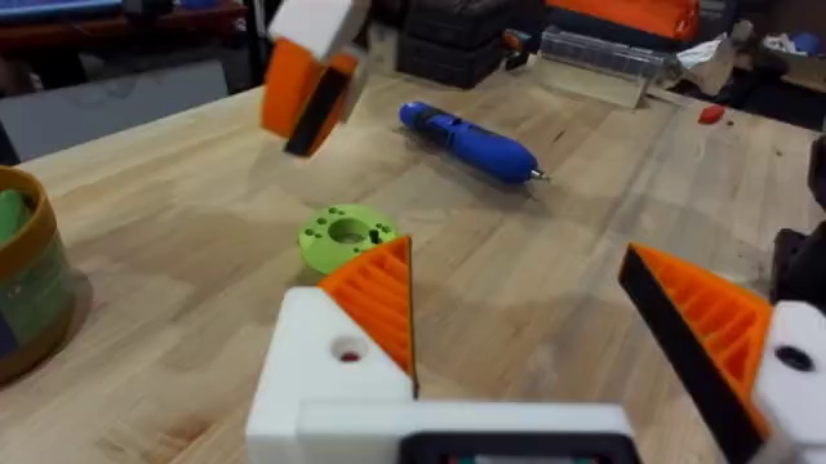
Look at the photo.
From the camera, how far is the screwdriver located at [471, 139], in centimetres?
The depth is 56.2 cm.
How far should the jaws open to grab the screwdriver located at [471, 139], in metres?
Around 0.046 m, I'd say.
